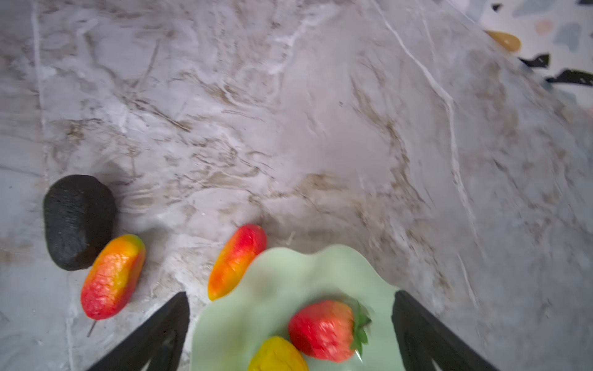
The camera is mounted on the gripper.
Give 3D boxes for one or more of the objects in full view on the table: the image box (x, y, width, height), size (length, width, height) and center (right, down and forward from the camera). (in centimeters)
red yellow mango: [81, 234, 65, 86], [7.7, 3.9, 4.0], [-18.4, 8.6, 21.8] cm
black avocado: [43, 175, 74, 96], [8.8, 4.5, 4.5], [-22.2, 3.5, 21.8] cm

